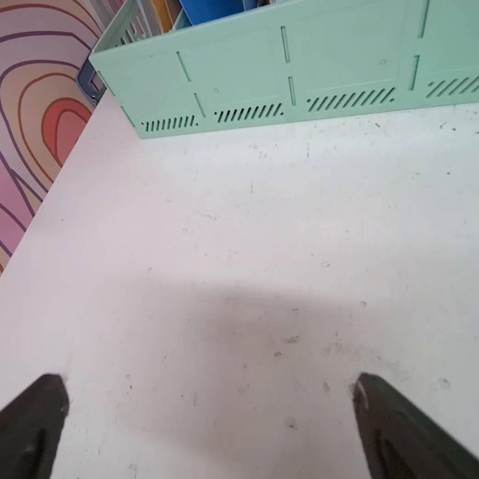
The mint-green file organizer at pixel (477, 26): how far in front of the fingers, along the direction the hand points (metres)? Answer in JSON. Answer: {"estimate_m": 0.143}
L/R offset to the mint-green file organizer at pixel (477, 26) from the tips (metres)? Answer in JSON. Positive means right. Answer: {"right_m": 0.157}
